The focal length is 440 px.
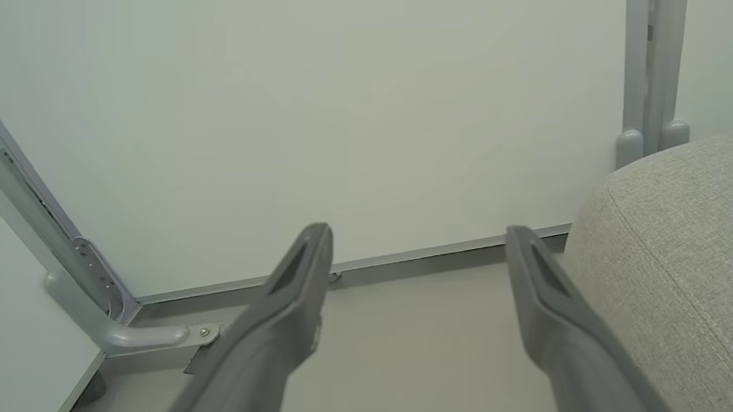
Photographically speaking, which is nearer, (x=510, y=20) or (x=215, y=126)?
(x=510, y=20)

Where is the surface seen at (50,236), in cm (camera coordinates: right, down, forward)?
(-53.4, 5.1, 77.1)

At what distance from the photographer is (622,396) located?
0.208 feet

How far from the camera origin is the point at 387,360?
70.6 centimetres

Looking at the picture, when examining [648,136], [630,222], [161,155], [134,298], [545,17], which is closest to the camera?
[630,222]

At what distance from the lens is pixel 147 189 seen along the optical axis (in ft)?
2.544

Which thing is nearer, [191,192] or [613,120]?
[613,120]

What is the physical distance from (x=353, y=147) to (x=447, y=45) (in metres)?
0.212

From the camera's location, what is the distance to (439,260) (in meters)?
0.877

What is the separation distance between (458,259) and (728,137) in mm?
538

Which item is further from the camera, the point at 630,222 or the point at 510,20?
the point at 510,20

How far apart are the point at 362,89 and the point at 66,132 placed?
0.484m

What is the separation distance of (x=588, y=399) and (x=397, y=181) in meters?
0.666

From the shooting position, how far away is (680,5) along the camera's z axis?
0.546m

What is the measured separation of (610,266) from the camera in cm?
34.6

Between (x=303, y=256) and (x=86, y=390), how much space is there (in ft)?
3.023

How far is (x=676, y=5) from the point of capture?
0.547 meters

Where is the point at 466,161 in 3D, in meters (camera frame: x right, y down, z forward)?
(0.162, -0.072, 0.696)

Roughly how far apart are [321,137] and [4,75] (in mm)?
487

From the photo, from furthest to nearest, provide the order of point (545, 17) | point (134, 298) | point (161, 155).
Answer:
1. point (134, 298)
2. point (161, 155)
3. point (545, 17)

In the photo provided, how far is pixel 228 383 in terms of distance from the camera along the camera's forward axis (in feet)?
0.228

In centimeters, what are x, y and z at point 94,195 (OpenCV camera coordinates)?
(-47.1, -1.9, 79.0)

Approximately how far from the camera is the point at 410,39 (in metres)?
0.607
